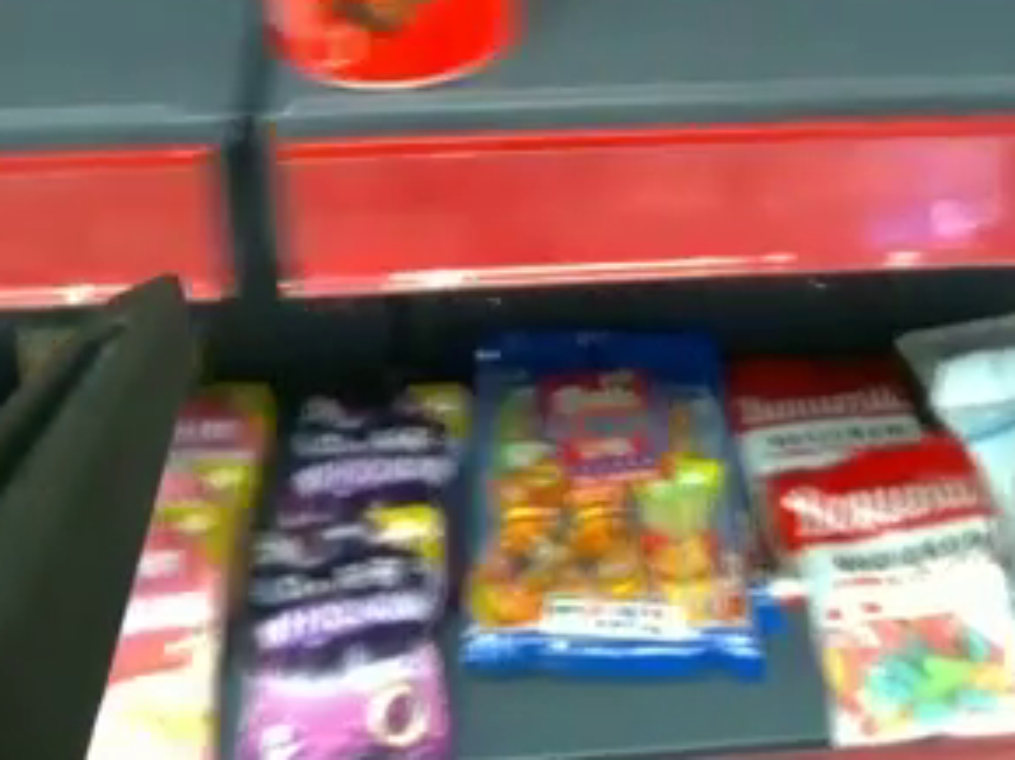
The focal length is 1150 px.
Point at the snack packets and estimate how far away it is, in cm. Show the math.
Location: (596, 513)
Edge pixels: (472, 501), (745, 505)
Size in pixels = sqrt((745 - 472)^2 + (505 - 501)^2) = 273 px
Physical size ≈ 15.6 cm
Distance = focal length * physical size / size in pixels = 1150 * 15.6 / 273 = 65.7 cm
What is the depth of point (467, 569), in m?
0.651
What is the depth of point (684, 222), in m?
0.289
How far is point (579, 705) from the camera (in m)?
0.602
